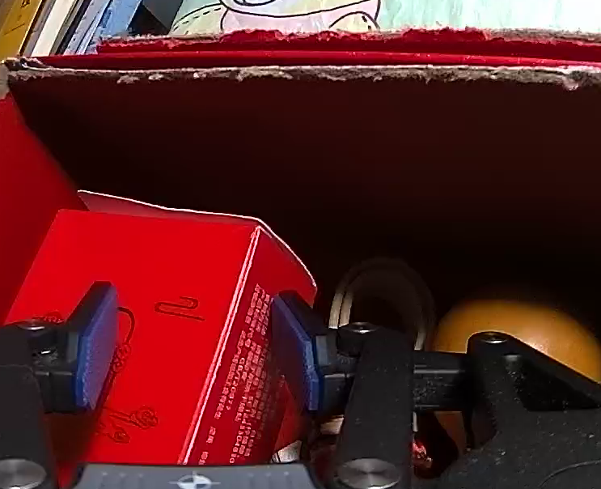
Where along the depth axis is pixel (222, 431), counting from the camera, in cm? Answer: About 14 cm from the camera.
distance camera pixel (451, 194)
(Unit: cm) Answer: 16 cm or so.
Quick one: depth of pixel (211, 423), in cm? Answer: That's 13 cm.
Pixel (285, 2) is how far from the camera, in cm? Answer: Somewhere near 32 cm.
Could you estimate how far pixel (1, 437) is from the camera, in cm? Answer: I'd estimate 6 cm.
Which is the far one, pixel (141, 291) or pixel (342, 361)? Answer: Probably pixel (141, 291).
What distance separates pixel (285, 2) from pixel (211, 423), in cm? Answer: It's about 26 cm.
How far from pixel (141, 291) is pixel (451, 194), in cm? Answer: My estimate is 9 cm.
